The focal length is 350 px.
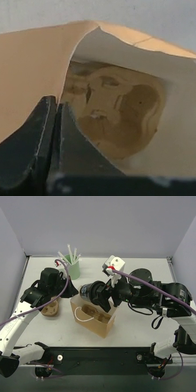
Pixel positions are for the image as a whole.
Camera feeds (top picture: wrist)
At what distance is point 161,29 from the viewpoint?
508 mm

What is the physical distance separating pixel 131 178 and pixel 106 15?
441mm

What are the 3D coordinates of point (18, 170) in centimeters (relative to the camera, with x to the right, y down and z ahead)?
(-1.7, 1.6, 7.5)

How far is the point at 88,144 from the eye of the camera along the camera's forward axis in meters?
0.10

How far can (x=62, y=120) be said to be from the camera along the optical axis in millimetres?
114

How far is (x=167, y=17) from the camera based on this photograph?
0.51 meters

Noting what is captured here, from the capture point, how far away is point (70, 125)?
0.11m

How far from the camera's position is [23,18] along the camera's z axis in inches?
15.78

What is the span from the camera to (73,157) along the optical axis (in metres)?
0.09

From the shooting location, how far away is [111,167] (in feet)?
0.26

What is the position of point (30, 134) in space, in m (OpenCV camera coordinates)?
(-0.020, 0.010, 0.100)
